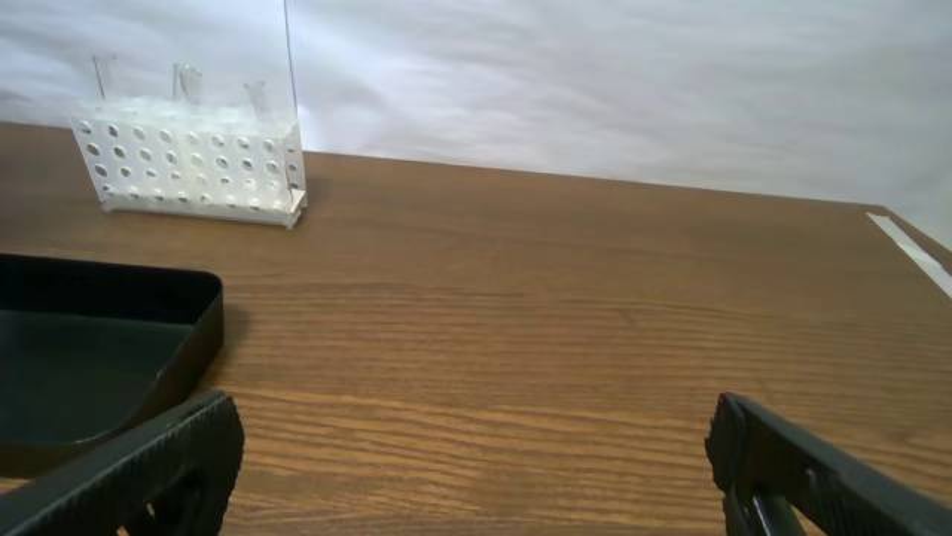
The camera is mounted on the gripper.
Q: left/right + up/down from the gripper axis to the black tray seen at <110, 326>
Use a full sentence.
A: To line the gripper up with the black tray seen at <110, 326> in its own frame, it should move 25.3 cm left and 11.6 cm down.
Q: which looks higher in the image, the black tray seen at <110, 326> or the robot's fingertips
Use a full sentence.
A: In the image, the black tray seen at <110, 326> appears higher than the robot's fingertips.
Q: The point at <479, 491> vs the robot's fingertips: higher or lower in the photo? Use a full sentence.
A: In the photo, the point at <479, 491> appears lower than the robot's fingertips.
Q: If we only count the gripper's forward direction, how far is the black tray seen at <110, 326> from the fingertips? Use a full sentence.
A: Along the gripper's pointing direction, the black tray seen at <110, 326> lies ahead of the fingertips by 19.7 cm.
